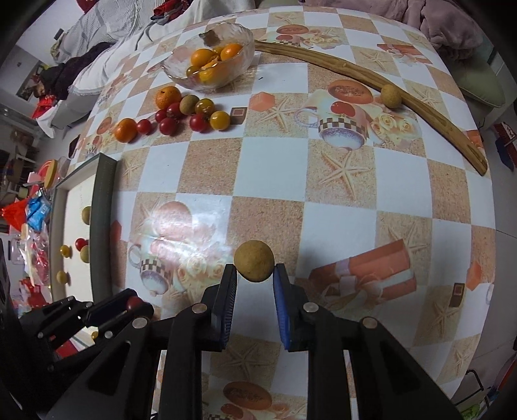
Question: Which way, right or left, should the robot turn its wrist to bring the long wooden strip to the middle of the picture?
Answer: Right

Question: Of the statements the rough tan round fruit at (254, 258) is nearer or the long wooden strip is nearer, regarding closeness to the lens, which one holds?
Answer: The rough tan round fruit is nearer

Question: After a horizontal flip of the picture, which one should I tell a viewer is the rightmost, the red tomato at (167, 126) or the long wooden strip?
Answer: The red tomato

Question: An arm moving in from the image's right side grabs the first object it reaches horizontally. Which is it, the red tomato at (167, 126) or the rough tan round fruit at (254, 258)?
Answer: The rough tan round fruit

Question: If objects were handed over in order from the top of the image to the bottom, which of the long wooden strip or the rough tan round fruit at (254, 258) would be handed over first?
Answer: The long wooden strip

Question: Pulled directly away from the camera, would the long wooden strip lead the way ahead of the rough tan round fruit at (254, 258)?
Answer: Yes

